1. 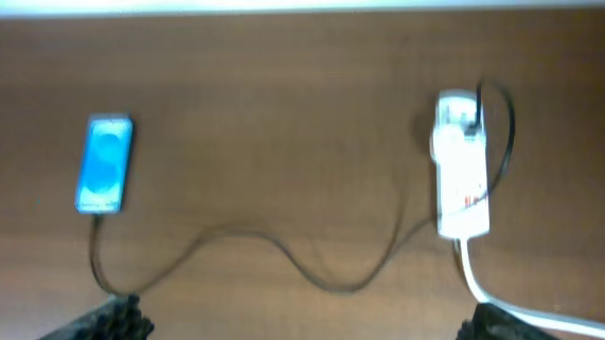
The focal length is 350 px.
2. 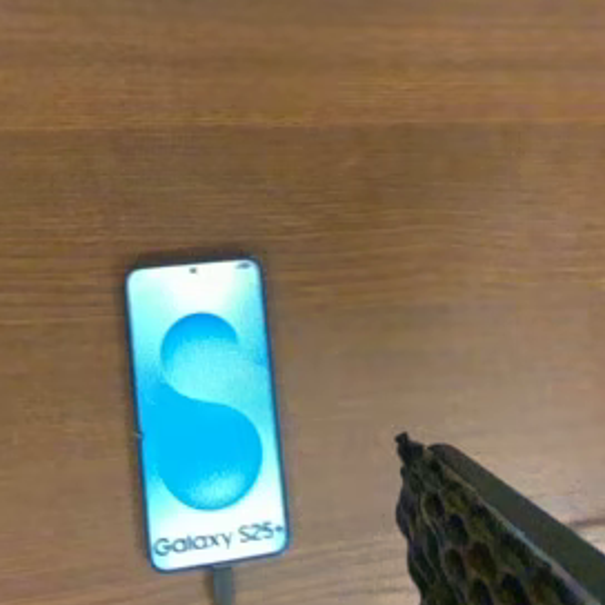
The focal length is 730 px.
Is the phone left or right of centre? left
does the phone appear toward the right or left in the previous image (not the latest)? left
